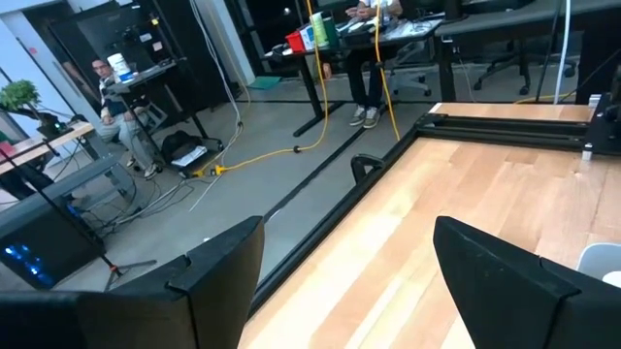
<question>What depth does the camera see the point at 34,282 at? I need it in meters. Number only.</question>
<answer>2.13</answer>
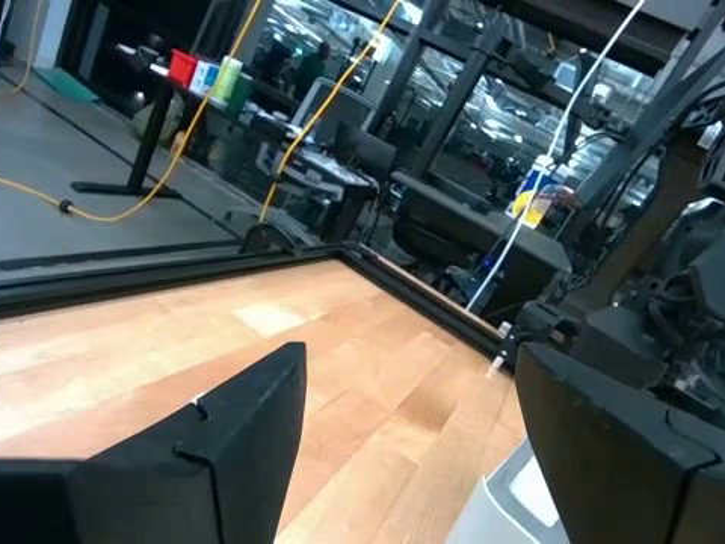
<question>What depth does the camera see the point at 709,23 at? I need it in meters. Number only.</question>
<answer>2.62</answer>
